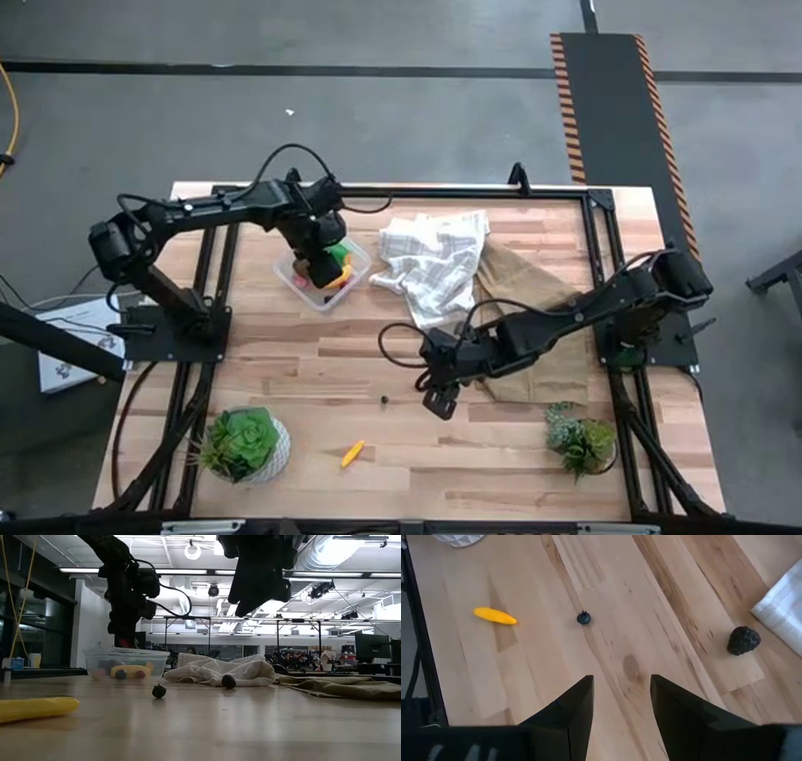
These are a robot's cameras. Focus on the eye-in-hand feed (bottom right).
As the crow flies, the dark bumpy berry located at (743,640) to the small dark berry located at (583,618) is 6 inches.
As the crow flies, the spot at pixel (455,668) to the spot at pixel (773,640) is 15 inches.
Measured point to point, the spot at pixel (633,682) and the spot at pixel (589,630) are 3 inches apart.
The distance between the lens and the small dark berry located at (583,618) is 9 inches.
